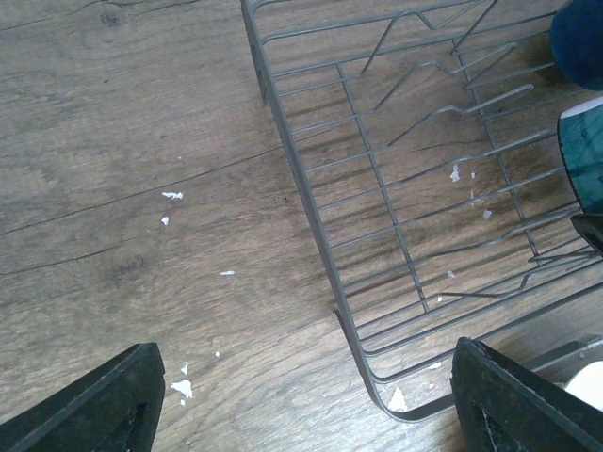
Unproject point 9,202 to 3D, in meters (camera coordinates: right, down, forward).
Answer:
(-0.206, -0.018, 0.254)

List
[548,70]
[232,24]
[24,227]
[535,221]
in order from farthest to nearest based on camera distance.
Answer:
[548,70] > [535,221] > [232,24] > [24,227]

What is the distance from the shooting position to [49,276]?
25.4 centimetres

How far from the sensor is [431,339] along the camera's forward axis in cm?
30.0

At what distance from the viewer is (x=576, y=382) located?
10.44 inches

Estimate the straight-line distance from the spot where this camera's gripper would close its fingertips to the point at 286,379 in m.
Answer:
0.198

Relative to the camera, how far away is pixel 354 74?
31.1 centimetres

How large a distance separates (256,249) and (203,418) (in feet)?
0.419

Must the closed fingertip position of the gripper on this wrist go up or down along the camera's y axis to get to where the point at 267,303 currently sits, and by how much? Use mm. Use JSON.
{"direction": "down", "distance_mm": 22}

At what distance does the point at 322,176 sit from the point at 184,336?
16.0cm

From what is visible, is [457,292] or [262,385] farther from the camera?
[457,292]

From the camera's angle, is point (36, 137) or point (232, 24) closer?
point (36, 137)

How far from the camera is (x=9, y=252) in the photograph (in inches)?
9.88

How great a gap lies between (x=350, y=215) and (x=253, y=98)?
0.398ft

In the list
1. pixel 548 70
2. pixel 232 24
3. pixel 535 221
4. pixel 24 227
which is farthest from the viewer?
pixel 548 70

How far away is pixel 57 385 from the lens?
0.814 feet

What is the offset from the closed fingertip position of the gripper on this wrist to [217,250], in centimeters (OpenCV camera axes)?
(-6.7, -1.9, 18.2)

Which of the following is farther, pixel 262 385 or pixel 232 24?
pixel 232 24

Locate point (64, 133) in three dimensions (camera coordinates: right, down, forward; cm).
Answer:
(-17.5, -7.0, 26.5)

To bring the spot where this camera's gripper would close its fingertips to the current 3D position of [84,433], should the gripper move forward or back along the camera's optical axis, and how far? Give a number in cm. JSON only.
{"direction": "back", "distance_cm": 3.2}

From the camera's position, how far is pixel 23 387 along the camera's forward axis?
0.245m

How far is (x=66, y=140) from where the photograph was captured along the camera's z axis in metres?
0.265

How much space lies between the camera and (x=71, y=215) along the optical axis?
260 mm

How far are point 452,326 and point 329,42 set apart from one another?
0.850ft

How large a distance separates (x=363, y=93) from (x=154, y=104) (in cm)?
16.7

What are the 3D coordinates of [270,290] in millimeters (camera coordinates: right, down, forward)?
(-26, 47, 281)

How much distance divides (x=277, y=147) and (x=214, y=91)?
0.215ft
